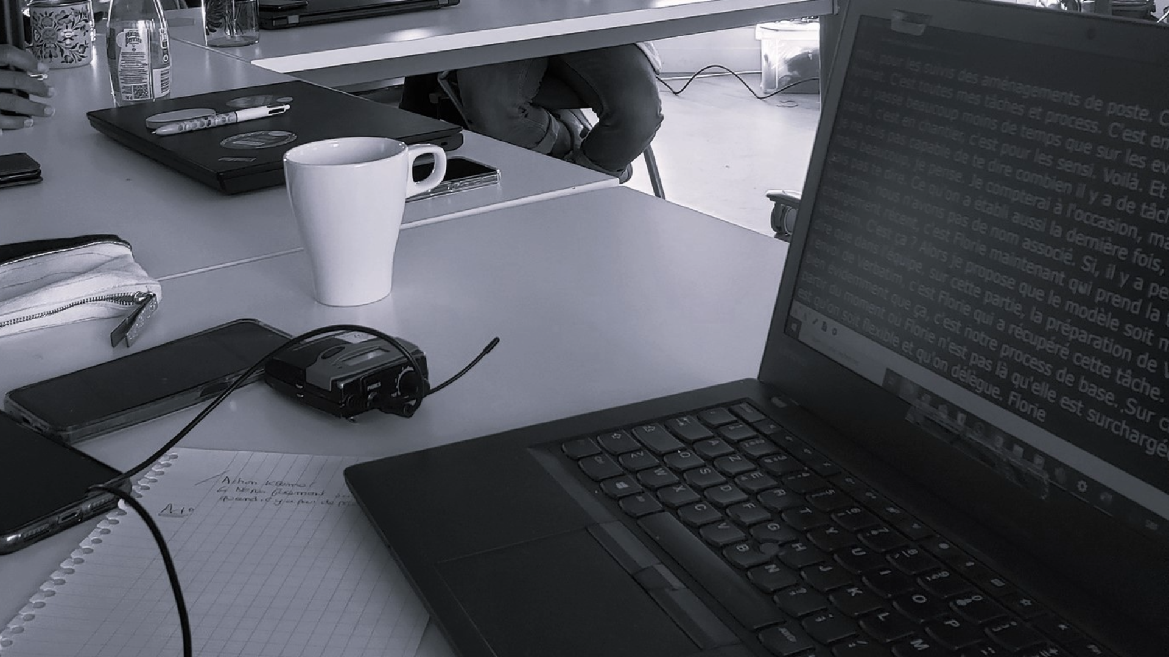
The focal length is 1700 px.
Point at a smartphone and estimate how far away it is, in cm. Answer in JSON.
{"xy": [455, 176], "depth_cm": 141.0}
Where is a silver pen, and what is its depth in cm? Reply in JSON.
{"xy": [221, 119], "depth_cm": 146.9}
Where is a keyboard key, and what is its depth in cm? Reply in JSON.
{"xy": [711, 572], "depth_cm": 90.1}
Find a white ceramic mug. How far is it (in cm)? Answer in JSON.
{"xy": [354, 210], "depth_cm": 113.4}
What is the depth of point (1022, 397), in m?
0.919
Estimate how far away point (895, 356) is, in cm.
97.2
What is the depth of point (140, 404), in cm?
103.3
